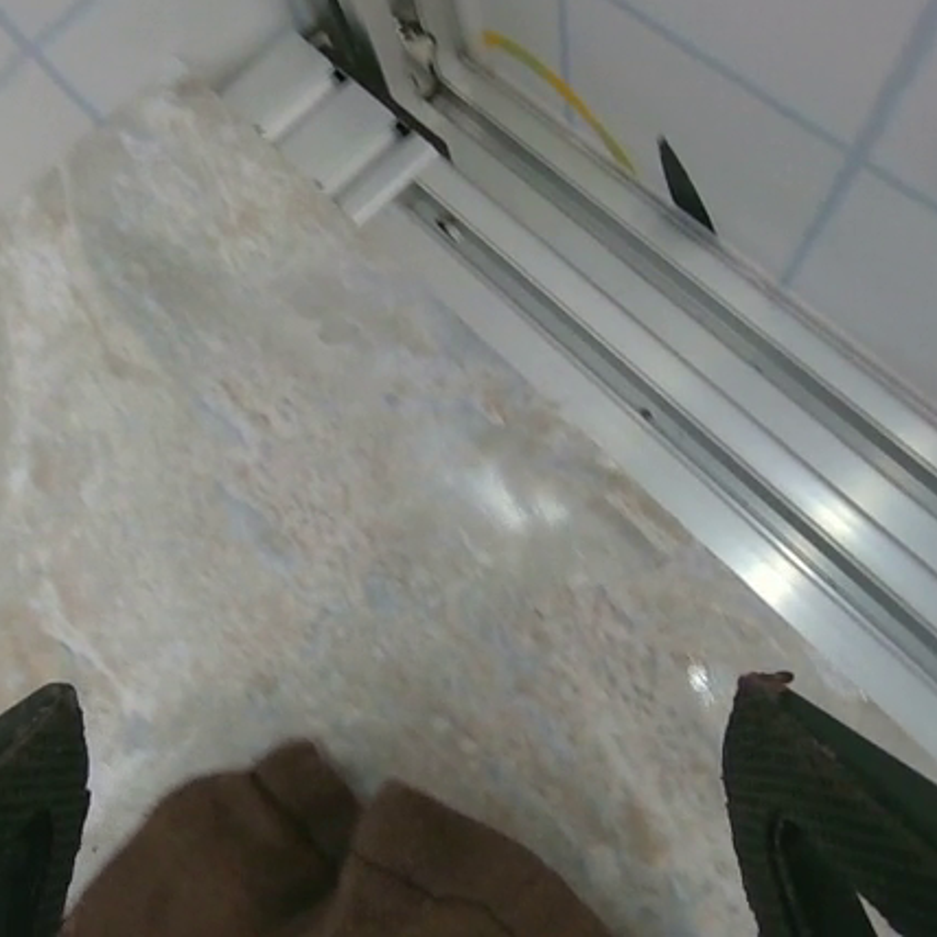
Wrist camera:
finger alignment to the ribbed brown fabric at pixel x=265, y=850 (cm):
3 to the left, 8 down
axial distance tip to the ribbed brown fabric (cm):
5
